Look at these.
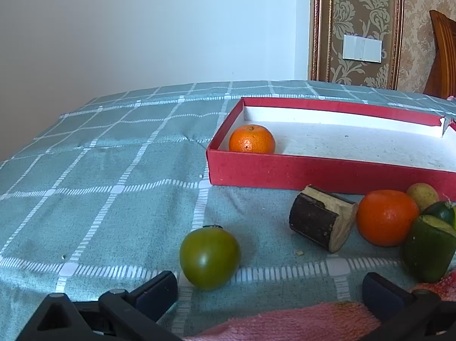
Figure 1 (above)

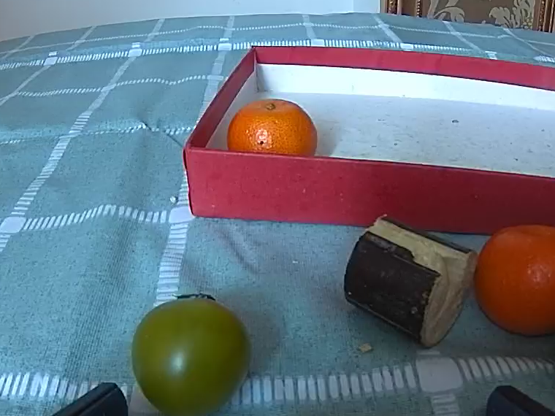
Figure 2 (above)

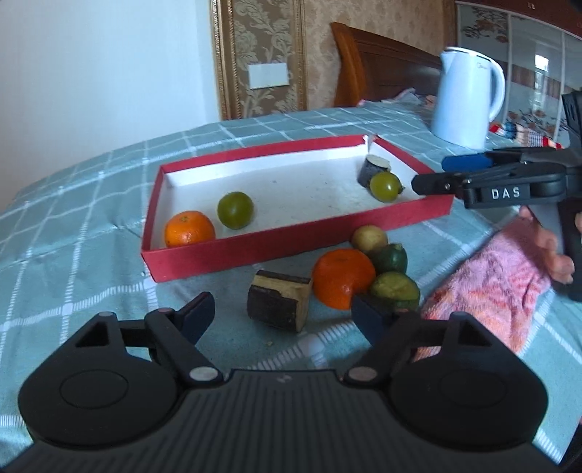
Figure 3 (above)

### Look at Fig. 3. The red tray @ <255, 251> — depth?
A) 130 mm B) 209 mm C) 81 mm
B) 209 mm

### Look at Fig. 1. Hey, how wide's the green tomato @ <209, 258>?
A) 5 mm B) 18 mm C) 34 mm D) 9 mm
C) 34 mm

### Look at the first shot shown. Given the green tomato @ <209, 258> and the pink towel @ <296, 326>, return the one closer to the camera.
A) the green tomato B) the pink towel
B) the pink towel

